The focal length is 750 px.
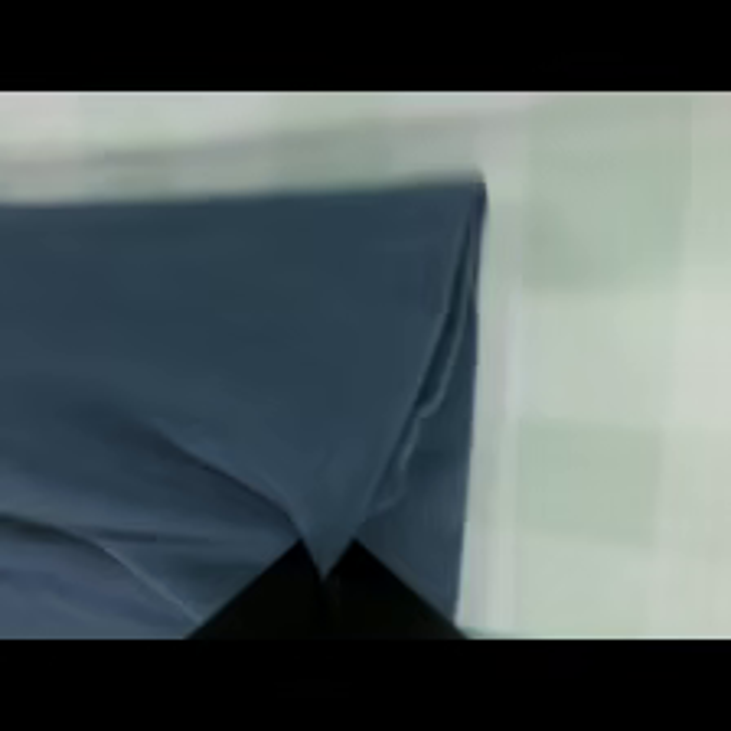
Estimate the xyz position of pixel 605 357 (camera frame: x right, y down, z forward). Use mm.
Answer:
(83, -14, 215)

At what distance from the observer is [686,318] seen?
202 mm

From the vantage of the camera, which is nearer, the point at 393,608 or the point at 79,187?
the point at 393,608

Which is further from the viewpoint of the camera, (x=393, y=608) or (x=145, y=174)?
(x=145, y=174)

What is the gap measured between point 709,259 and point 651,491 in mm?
69

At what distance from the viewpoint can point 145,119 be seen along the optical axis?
253 mm

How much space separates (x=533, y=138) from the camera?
0.20 metres

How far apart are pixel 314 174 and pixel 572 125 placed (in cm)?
7.7

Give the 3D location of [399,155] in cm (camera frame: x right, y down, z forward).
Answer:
(2.4, -7.4, 22.0)

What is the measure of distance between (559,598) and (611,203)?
126 mm

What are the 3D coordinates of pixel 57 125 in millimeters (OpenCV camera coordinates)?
(-93, -101, 269)

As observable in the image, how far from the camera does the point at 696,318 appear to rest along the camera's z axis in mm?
201

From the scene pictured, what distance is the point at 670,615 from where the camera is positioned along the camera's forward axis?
0.23 metres

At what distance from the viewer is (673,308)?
0.20 m

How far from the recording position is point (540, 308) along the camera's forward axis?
0.721 ft

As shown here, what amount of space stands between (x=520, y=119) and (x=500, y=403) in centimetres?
8.2

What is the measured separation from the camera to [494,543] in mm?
250

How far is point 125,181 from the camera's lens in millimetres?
265

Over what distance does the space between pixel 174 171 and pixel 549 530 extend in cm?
17.2

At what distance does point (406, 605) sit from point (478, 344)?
0.352 feet
